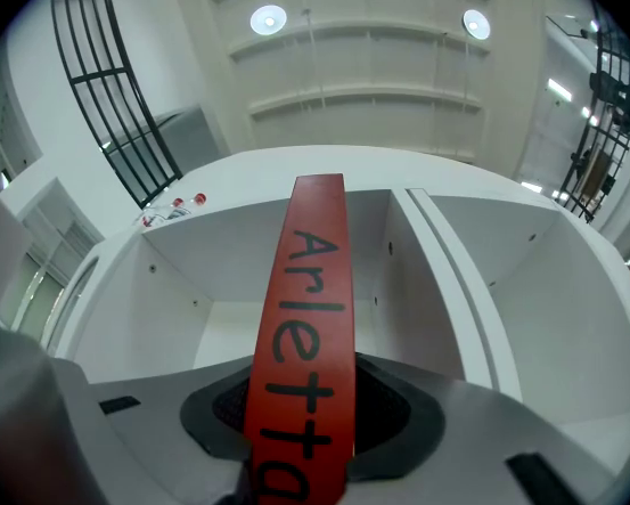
Q: I want to know how far the surface at [311, 381] is from the camera. (in cm)
A: 6.1 cm
Q: Estimate the real-world distance between the surface at [311, 381] and the surface at [436, 153]. (in cm)
A: 549.9 cm
Q: Range to the surface at [212, 283]? (in cm)
A: 33.0 cm
Q: Check whether the distance from the camera to the surface at [434, 153] is below 580 cm. Return a boolean.
A: true
Q: The surface at [436, 153] is how far from the camera? (in cm)
A: 368.0 cm
Q: depth check: the surface at [441, 303] beyond the surface at [368, 235]? Return a boolean.
A: false
Q: depth from camera for the surface at [289, 398]
(in cm)
A: 5.6 cm
